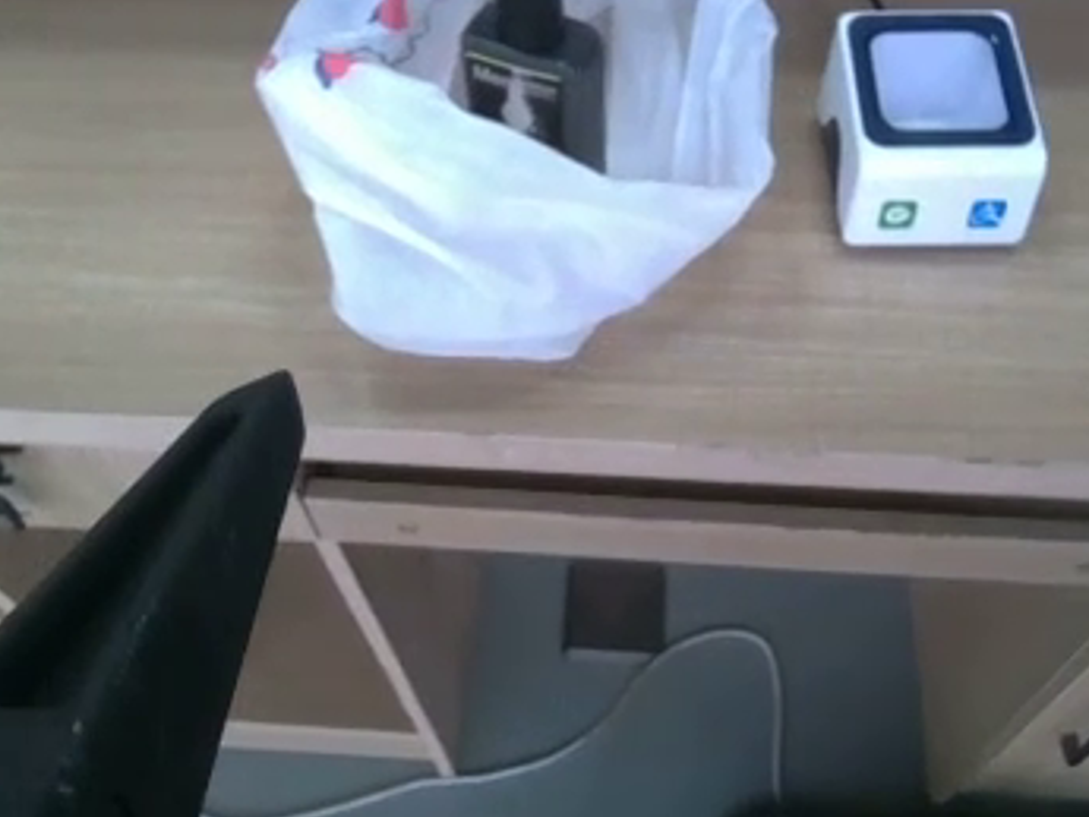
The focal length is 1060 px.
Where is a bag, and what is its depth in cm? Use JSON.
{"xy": [493, 247], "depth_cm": 45.7}
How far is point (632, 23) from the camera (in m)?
0.615
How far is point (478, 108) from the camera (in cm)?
52.0
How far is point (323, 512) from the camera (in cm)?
59.1
